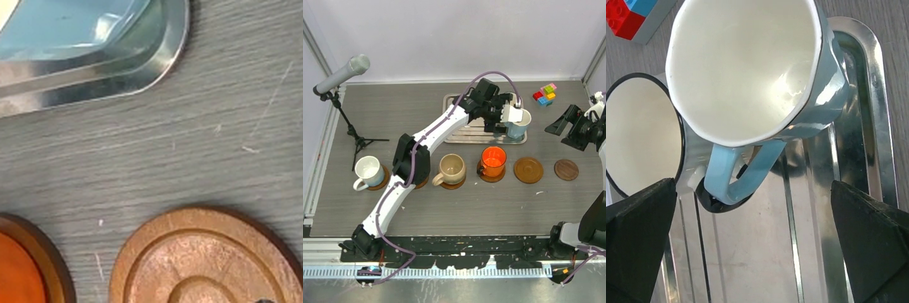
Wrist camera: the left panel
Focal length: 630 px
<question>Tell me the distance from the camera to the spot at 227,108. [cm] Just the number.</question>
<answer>30.8</answer>
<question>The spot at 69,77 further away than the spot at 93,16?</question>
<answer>yes</answer>
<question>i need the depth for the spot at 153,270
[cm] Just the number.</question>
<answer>32.3</answer>
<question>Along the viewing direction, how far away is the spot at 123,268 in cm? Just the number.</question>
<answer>33.1</answer>
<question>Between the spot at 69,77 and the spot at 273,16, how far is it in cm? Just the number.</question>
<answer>11.6</answer>
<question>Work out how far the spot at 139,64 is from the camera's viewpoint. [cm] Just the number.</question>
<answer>32.7</answer>
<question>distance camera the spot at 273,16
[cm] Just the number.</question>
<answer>29.5</answer>
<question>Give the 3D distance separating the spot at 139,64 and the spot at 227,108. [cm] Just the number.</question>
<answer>5.2</answer>
